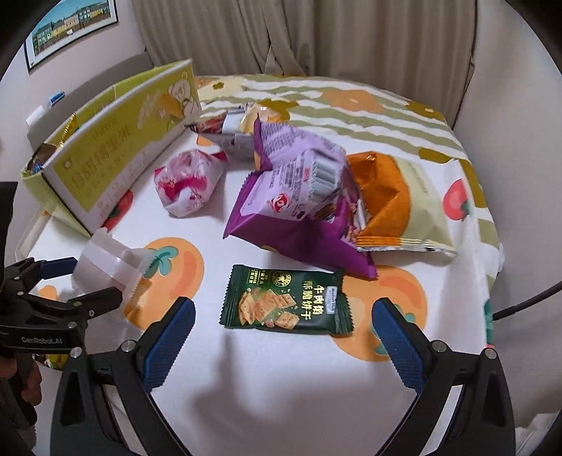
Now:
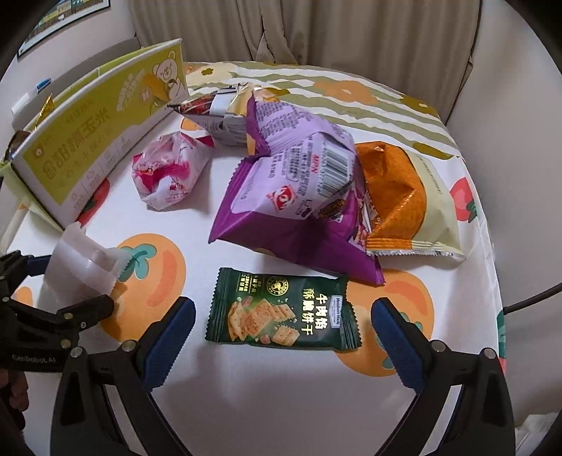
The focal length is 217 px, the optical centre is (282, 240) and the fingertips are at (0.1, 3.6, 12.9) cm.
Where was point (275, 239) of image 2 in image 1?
[278, 238]
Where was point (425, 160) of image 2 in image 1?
[415, 165]
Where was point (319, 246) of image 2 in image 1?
[316, 243]
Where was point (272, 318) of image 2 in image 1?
[276, 305]
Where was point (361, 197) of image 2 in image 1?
[355, 201]
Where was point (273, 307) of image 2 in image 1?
[278, 296]
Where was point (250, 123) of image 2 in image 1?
[256, 142]
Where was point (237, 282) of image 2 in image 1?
[248, 276]
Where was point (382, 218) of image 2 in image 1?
[372, 218]
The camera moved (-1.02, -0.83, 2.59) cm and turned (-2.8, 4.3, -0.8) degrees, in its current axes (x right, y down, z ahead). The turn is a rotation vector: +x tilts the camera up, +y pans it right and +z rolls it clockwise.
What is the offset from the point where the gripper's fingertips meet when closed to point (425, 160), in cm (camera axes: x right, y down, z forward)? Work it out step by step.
Same point in image 1: (415, 165)
Lens distortion: too large to triangulate
Depth ≈ 14.8 cm
Right of the camera ≈ 12.4 cm
Down from the camera ≈ -6.9 cm
Offset = (right, down, depth) − fingertips = (12.4, -6.9, 14.8) − (0.1, 3.6, 12.9) = (12.3, -10.5, 1.9) cm
If I closed now, would that point be between the fingertips? no
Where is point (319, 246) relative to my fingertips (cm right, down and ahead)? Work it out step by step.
Same point in image 1: (316, 243)
Lens distortion: small
Corrected for the turn = (316, 243) rotated by (2.8, -4.3, 0.8) degrees = (300, 233)
Shift in x = 300 − 319 = -19 px
Pixels from centre = 300 − 282 = 18 px
Depth = (focal length × move right − pixels from centre × move ahead) ÷ shift = (217 × (-1.02) − 18 × 2.59) ÷ (-19) = (-221.34 − 46.62) ÷ (-19) = -267.96 ÷ (-19) = 14.1 cm
Right of the camera = (x − centre x) × depth ÷ focal length = (319 − 282) × 14.1 ÷ 217 = 2.4 cm
Down from the camera = (y − centre y) × depth ÷ focal length = (246 − 240) × 14.1 ÷ 217 = 0.4 cm
Offset = (right, down, depth) − fingertips = (2.4, 0.4, 14.1) − (0.1, 3.6, 12.9) = (2.3, -3.2, 1.2) cm
If I closed now, would that point be between the fingertips? no
